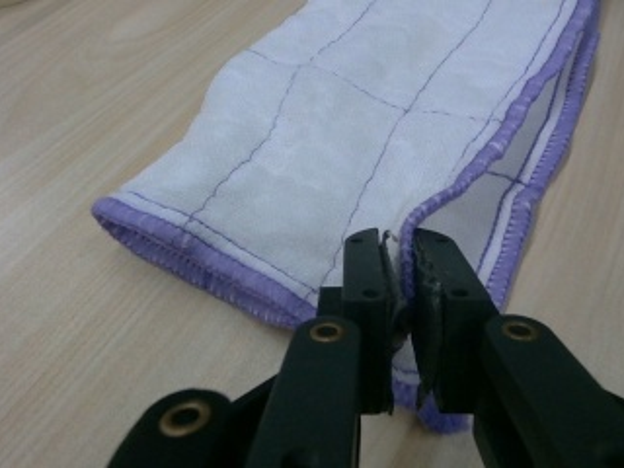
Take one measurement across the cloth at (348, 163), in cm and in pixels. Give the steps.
True span: about 13.4 cm
Endpoints: (153, 163), (558, 163)
Apparent span = 558 - 153 = 405 px
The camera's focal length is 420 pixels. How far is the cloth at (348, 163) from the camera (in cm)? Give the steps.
Depth = focal length * true span / apparent span = 420 * 13.4 / 405 = 13.9 cm
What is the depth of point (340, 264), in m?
0.100
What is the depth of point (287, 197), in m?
0.114
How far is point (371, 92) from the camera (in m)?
0.153
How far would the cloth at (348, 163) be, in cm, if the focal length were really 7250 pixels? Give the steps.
Depth = focal length * true span / apparent span = 7250 * 13.4 / 405 = 239.9 cm
